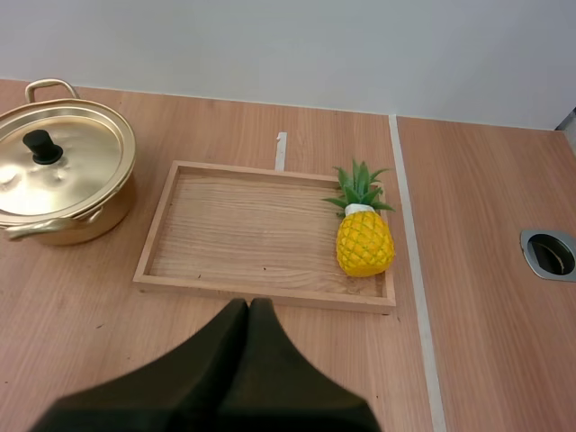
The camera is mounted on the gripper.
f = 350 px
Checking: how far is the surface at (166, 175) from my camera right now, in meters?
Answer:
Approx. 0.444 m.
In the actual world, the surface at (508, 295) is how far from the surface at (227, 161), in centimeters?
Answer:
Approx. 37.3 cm.
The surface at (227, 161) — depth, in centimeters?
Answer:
Approx. 46.2 cm.
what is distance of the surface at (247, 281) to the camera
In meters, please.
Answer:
Approx. 0.365 m.
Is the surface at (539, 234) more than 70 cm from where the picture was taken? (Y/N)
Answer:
N.
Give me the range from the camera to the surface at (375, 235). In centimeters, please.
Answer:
Approx. 33.7 cm.
